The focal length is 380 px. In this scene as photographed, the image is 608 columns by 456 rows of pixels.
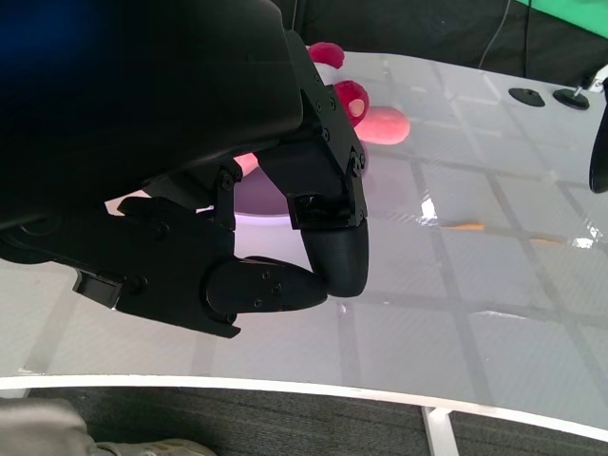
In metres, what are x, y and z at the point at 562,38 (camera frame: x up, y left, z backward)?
(0.432, -0.577, -0.847)

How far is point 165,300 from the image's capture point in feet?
0.295

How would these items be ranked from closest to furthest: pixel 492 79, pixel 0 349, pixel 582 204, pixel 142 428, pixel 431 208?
pixel 0 349, pixel 431 208, pixel 582 204, pixel 492 79, pixel 142 428

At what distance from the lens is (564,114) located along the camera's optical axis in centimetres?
58.6

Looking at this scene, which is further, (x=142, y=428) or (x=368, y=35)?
(x=368, y=35)

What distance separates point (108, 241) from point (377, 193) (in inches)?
11.80

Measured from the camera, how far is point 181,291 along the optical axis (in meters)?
0.093

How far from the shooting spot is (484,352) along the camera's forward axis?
0.259m

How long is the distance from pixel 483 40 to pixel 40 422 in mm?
1106

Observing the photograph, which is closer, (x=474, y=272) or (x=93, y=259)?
(x=93, y=259)

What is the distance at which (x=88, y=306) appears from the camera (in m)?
0.226

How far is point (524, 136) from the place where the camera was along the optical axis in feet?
1.660

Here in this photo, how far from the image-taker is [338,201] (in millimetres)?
124

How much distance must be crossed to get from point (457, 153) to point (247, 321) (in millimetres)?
326

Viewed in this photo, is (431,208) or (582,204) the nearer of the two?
(431,208)

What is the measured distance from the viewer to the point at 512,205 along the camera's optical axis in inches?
15.30

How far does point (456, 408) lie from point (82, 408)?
2.786ft

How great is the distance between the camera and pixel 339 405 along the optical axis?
0.903 m

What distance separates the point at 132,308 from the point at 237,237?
0.203 m

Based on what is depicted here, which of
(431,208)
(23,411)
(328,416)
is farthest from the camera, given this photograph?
(328,416)

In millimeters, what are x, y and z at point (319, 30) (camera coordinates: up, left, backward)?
(500, -27, -949)

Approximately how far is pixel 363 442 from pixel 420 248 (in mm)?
720

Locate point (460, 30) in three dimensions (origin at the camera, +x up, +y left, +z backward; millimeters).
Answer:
(468, -358, -884)
